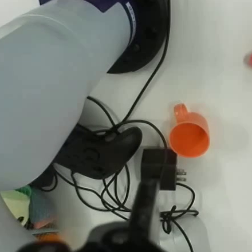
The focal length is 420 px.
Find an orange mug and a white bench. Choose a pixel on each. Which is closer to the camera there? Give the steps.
Orange mug: at (189, 138), depth: about 60.6 cm
White bench: at (239, 8), depth: about 52.6 cm
Compare the depths: 52.6 < 60.6
Answer: white bench
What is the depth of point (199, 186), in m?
0.680
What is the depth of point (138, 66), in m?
0.573
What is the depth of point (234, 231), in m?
0.718
